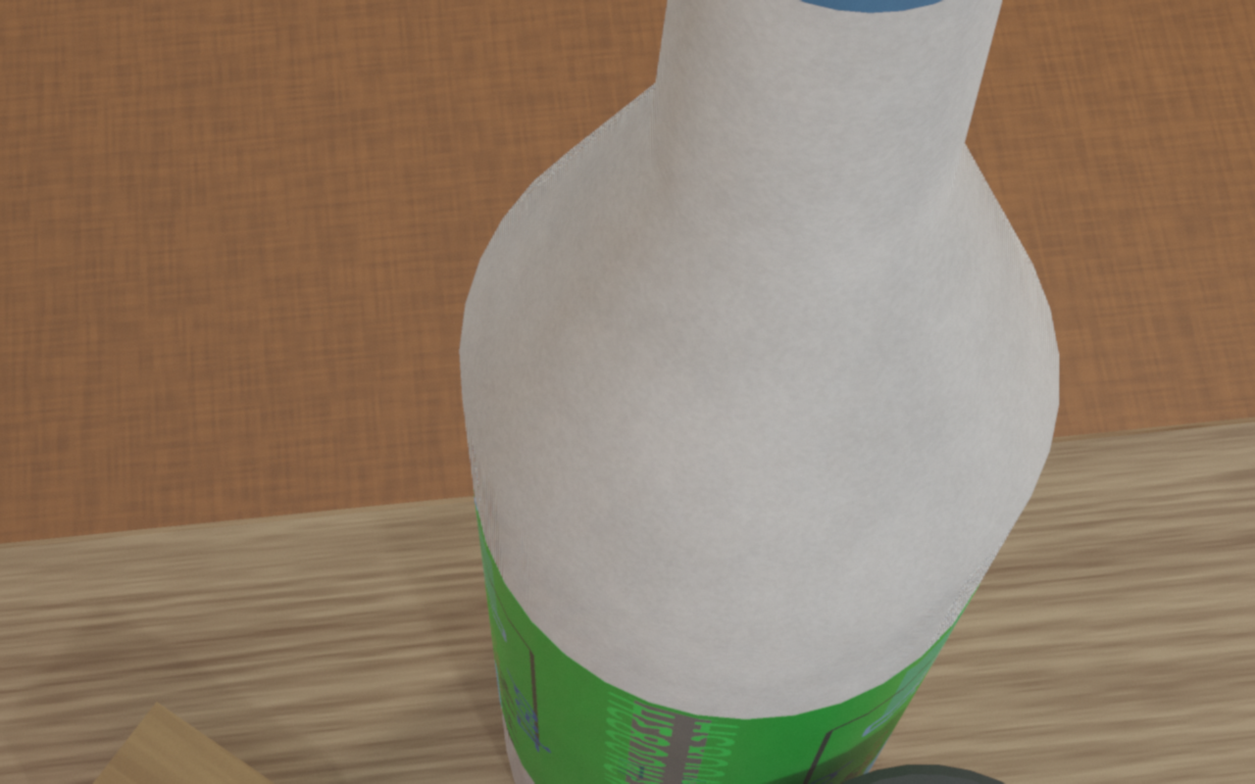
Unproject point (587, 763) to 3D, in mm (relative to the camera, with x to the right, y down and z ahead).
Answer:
(-6, 60, 327)

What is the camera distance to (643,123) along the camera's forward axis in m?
0.214

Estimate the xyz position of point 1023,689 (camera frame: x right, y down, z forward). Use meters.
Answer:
(0.084, 0.063, 0.433)

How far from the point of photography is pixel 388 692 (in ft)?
1.407

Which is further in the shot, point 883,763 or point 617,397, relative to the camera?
point 883,763

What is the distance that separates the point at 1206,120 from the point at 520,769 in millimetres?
1242

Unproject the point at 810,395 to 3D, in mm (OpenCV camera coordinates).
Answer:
(19, 0, 215)

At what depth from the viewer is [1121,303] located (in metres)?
1.455

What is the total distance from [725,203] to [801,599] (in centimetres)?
6.1

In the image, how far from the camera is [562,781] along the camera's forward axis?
0.353m

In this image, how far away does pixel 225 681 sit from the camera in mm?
429

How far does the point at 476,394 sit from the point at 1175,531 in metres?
0.243

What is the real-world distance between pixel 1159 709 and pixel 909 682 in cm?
15.7

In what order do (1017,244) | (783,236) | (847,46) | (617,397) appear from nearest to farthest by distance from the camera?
(847,46) → (783,236) → (617,397) → (1017,244)

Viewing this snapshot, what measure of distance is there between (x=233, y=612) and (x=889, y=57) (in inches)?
11.65

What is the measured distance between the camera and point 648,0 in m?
1.548

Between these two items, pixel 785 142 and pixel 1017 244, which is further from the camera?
pixel 1017 244

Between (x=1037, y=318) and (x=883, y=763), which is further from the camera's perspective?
(x=883, y=763)

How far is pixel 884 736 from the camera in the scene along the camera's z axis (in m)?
0.335

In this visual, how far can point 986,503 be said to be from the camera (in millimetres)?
242

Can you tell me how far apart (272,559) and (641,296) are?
24.3cm

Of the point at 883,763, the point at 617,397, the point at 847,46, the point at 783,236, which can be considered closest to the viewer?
the point at 847,46

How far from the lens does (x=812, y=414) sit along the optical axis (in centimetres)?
21.7
